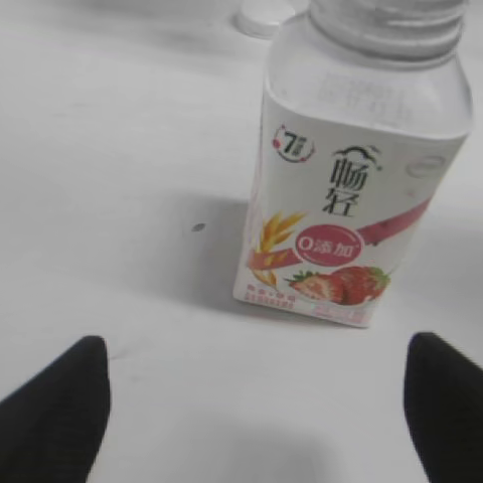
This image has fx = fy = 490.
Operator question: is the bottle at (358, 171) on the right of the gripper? Yes.
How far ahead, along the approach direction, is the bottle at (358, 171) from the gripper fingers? 2.3 cm.
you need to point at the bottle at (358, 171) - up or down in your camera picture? Up.
